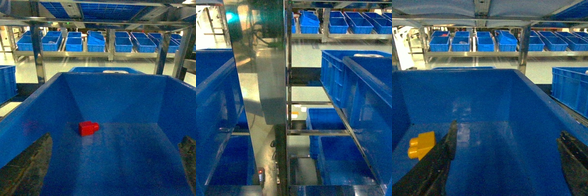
<question>From this vantage point, how far off is point (449, 146)?</question>
<answer>3.5 in.</answer>
<question>From this vantage point, how far off is the yellow block near (421, 144)?</question>
<answer>14.2 in.</answer>
<question>From this vantage point, how far off is point (443, 154)?</question>
<answer>3.1 in.</answer>
